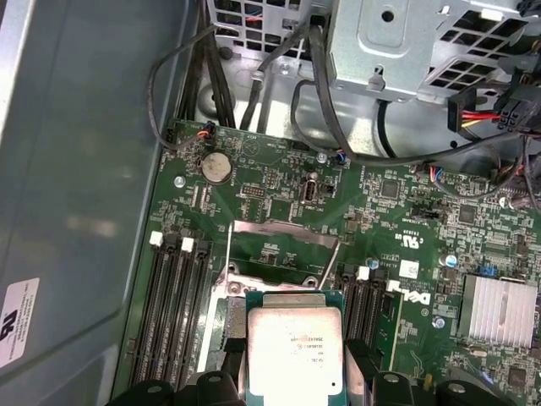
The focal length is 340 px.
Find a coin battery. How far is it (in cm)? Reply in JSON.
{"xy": [215, 167], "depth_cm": 22.8}
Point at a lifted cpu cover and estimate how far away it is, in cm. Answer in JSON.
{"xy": [283, 231], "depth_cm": 23.2}
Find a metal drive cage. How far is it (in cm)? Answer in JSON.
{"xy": [407, 42], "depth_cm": 15.8}
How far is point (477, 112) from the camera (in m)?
0.20
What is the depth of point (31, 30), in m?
0.09
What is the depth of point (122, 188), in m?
0.19
